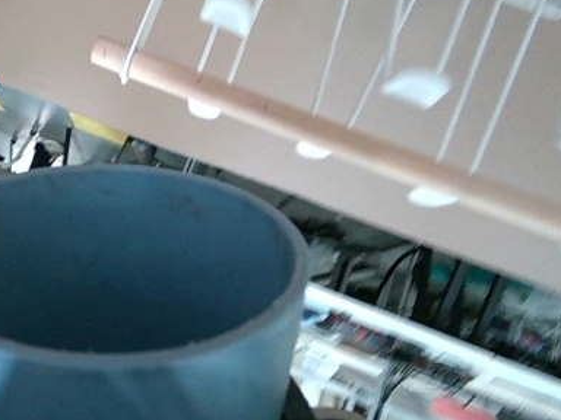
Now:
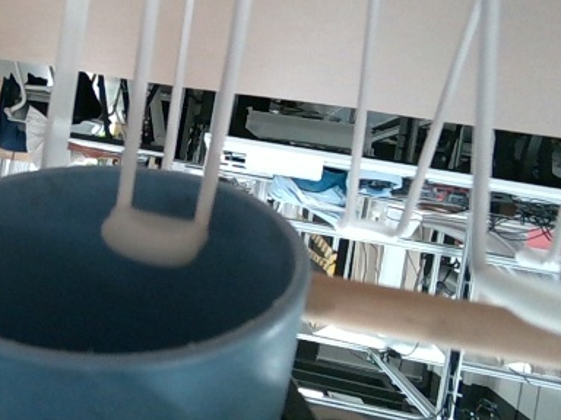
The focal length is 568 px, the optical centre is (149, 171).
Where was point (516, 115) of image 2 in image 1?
[430, 222]
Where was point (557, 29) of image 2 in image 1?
[460, 118]
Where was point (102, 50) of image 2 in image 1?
[107, 90]
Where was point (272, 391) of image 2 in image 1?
on the gripper
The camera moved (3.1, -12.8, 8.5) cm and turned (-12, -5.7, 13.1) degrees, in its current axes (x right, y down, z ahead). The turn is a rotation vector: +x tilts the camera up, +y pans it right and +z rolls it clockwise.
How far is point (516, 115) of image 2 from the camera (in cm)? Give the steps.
In image 1: (430, 222)
Lens distortion: small
With the camera's turn undone = (430, 222) rotated by (12, 5.7, -13.1) degrees = (500, 26)
Shift in y = 26 - 115 = -89 px
Pixels from centre = 26 - 171 = -145 px
Depth = (focal length × move down - pixels from centre × move ahead) / shift = (568 × (-12.8) - (-145) × 8.5) / (-89) = (-7270.4 - (-1232.5)) / (-89) = -6037.9 / (-89) = 67.8 cm
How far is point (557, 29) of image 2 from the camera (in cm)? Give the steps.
In image 1: (460, 118)
Lens distortion: small
With the camera's turn undone = (460, 118) rotated by (12, 5.7, -13.1) degrees = (521, -99)
Shift in y = -99 - 29 = -128 px
Pixels from centre = -99 - 171 = -270 px
Depth = (focal length × move down - pixels from centre × move ahead) / shift = (568 × (-12.8) - (-270) × 8.5) / (-128) = (-7270.4 - (-2295)) / (-128) = -4975.4 / (-128) = 38.9 cm
